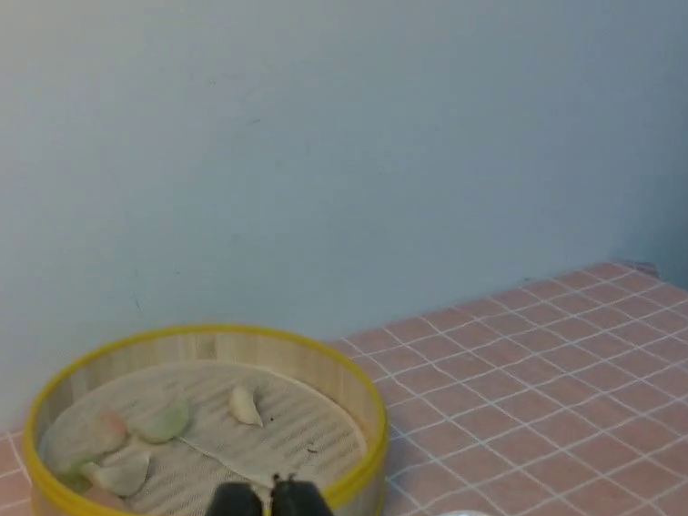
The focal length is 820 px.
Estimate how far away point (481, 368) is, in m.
0.777
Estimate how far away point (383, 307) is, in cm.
84.5
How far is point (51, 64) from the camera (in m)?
0.579
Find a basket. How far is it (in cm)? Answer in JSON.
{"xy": [320, 438], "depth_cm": 62.6}
